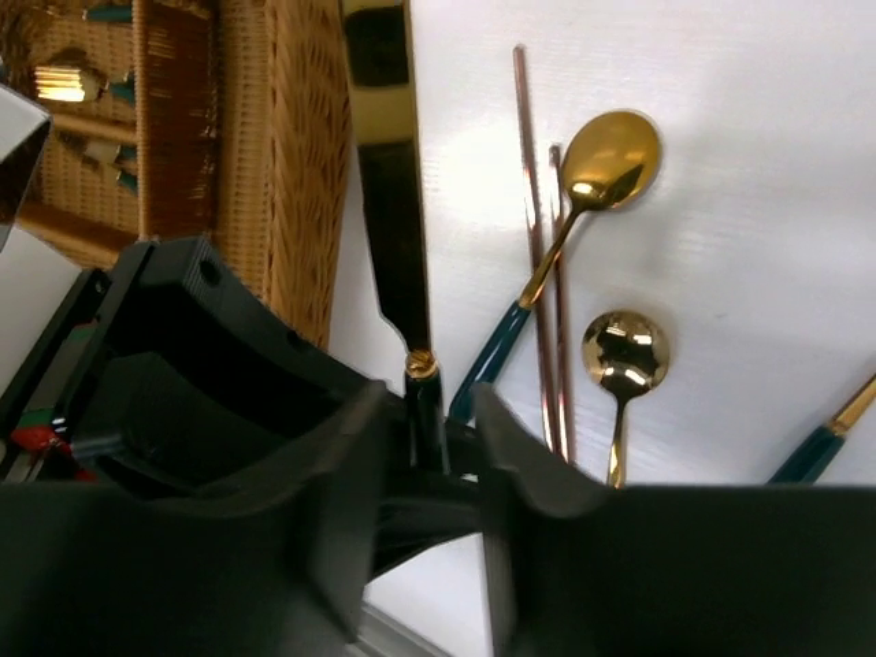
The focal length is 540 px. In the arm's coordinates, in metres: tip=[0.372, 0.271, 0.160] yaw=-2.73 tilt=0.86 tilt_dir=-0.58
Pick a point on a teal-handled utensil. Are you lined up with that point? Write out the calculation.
Teal-handled utensil: at (810, 459)
Where the gripper would land if lowered straight down: (586, 323)
Offset right in the image ≈ 0.097 m
Offset up in the image ≈ -0.048 m
Image right, in the arm's axes = (cos(yaw), sin(yaw)) = (cos(-2.73), sin(-2.73)) = (-0.916, -0.400)
Image up, in the arm's axes = (-sin(yaw), cos(yaw)) = (0.400, -0.916)
Move = offset right × image right + offset up × image up = 0.097 × (-0.916, -0.400) + (-0.048) × (0.400, -0.916) = (-0.108, 0.005) m
Goal = tip + move = (0.372, 0.271) + (-0.108, 0.005) = (0.264, 0.276) m
Distance to move = √((-0.108)² + 0.005²) = 0.108 m
Lined up (within 0.02 m)? 0.108 ≥ 0.02, so no
